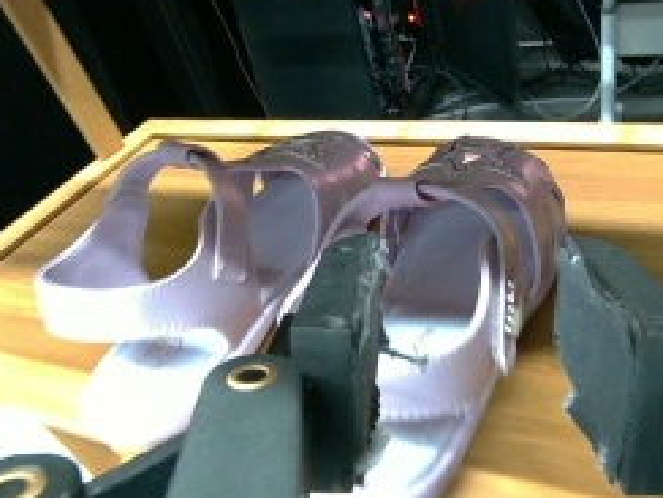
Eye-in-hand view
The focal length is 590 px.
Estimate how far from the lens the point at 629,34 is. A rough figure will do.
59 inches.

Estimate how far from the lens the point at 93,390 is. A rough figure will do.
9 inches.

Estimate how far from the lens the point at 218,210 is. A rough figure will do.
8 inches.

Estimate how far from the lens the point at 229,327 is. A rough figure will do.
8 inches.

